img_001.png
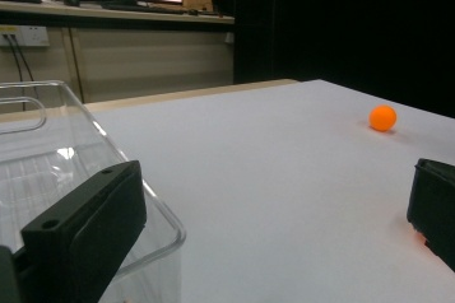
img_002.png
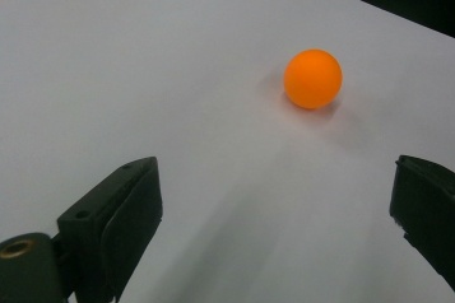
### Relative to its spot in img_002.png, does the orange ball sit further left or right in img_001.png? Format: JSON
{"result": "right"}

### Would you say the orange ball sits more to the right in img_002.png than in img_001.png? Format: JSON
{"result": "no"}

